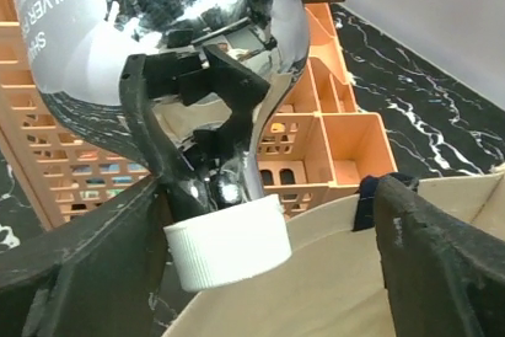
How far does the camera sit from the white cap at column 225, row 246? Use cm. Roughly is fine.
~12 centimeters
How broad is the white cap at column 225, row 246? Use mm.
~17 millimeters
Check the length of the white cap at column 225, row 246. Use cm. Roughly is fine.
~3 centimeters
